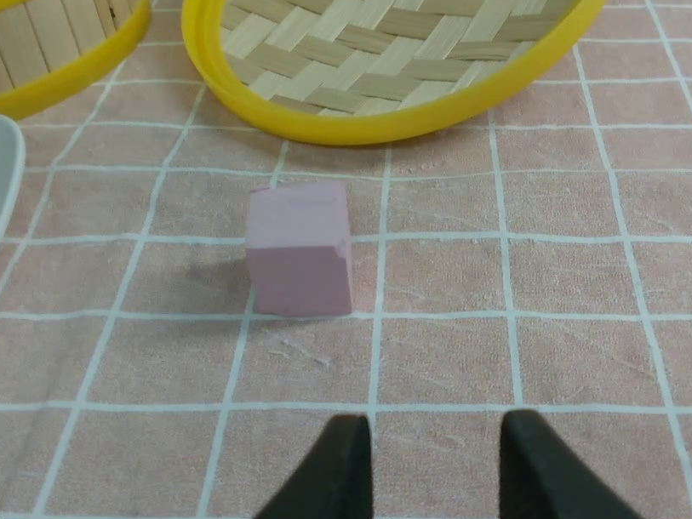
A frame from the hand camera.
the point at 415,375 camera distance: 10.3 inches.
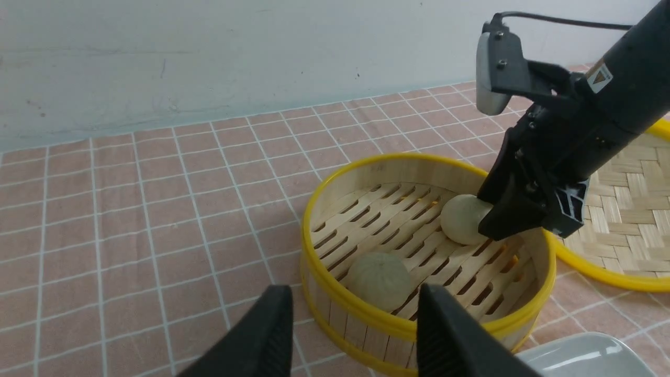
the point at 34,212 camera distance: 19.1 inches.
